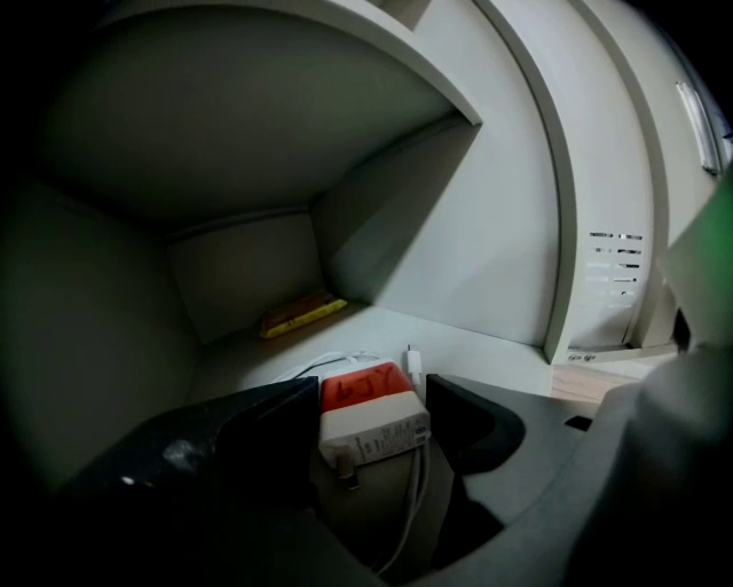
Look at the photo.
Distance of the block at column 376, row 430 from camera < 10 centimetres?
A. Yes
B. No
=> A
